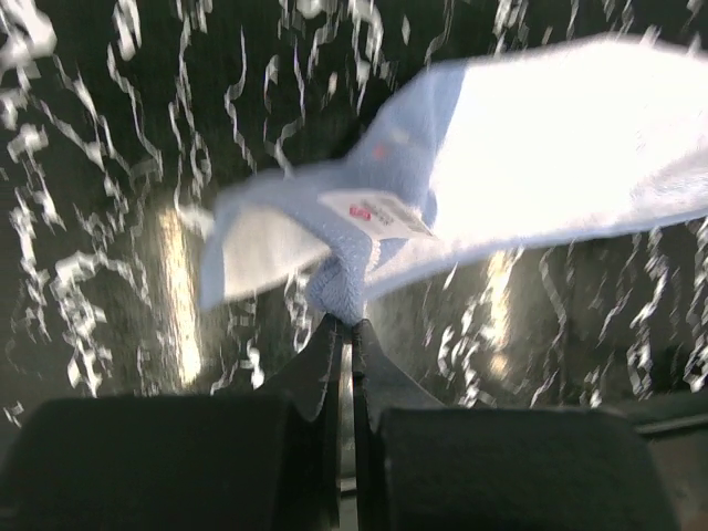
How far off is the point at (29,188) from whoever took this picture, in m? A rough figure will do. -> Approx. 0.25 m.
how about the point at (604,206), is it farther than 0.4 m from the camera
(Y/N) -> N.
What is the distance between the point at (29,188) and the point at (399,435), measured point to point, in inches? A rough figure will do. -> Approx. 12 in.
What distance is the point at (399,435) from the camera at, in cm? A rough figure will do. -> Approx. 3 cm.
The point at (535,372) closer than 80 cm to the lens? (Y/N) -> Y.
